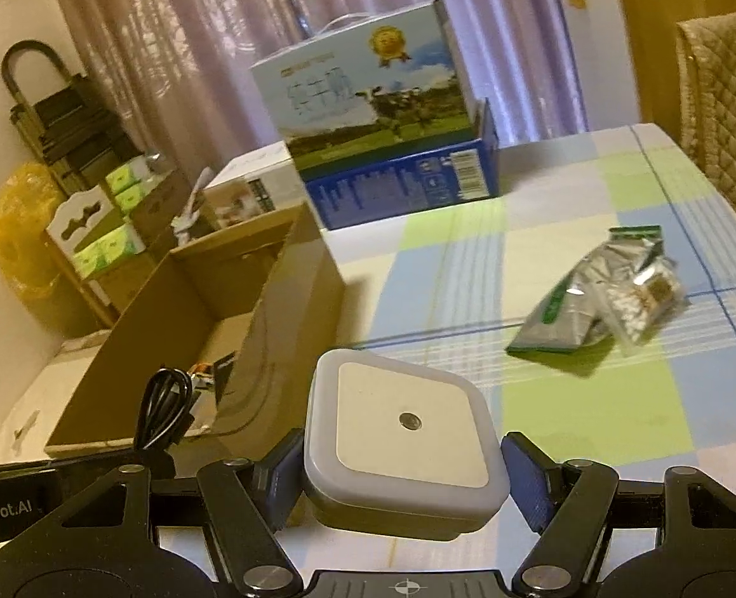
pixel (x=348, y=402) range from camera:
12.6 cm
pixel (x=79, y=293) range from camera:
155.8 cm
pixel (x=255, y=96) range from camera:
171.6 cm
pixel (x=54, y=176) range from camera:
153.9 cm
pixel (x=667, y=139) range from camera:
62.9 cm
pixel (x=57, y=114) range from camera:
162.7 cm
